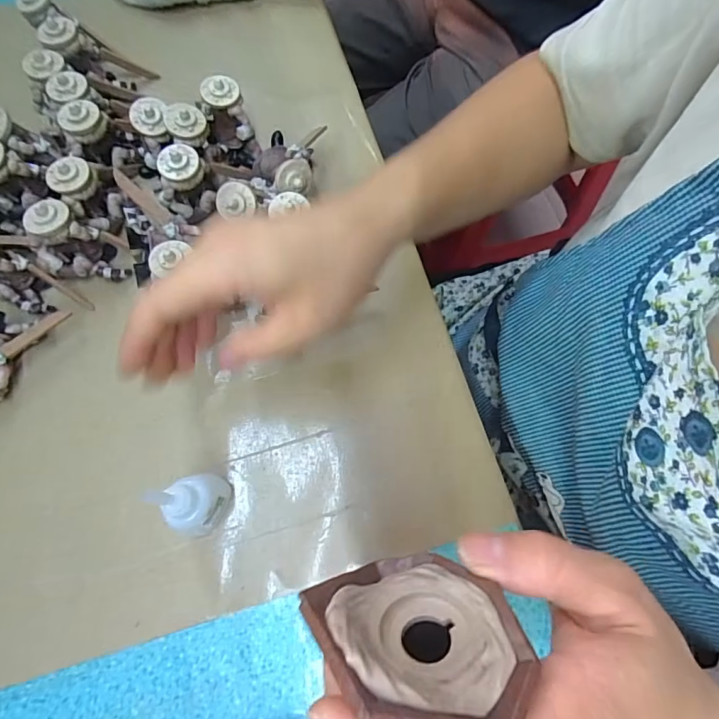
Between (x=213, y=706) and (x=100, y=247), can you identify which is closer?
(x=213, y=706)

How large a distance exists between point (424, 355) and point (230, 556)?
0.180m

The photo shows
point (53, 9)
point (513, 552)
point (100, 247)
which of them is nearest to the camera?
point (513, 552)

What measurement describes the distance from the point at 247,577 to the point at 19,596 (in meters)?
0.130

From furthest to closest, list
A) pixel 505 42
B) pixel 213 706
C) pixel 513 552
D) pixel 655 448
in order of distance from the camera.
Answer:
pixel 505 42, pixel 213 706, pixel 655 448, pixel 513 552

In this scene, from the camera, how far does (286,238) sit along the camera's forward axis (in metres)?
0.205

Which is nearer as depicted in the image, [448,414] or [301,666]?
[301,666]

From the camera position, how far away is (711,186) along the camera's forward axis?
18.9 centimetres

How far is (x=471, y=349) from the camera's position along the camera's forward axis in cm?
42.9

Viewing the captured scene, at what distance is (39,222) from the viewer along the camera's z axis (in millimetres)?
291

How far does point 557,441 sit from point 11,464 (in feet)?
1.167

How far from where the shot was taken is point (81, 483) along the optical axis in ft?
0.958

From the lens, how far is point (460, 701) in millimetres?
120

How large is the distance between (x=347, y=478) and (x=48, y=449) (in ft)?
0.629

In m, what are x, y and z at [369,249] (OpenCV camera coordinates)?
(0.005, -0.053, 0.224)

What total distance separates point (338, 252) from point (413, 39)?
675 mm

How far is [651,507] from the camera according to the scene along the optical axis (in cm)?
19.9

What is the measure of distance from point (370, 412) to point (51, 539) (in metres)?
0.208

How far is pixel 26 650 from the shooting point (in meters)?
0.261

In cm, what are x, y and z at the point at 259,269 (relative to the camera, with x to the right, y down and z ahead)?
(-4.4, -4.0, 20.3)

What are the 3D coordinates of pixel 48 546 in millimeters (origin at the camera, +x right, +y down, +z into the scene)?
(-186, 112, 278)

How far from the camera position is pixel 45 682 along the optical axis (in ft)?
0.844

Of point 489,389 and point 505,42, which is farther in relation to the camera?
point 505,42
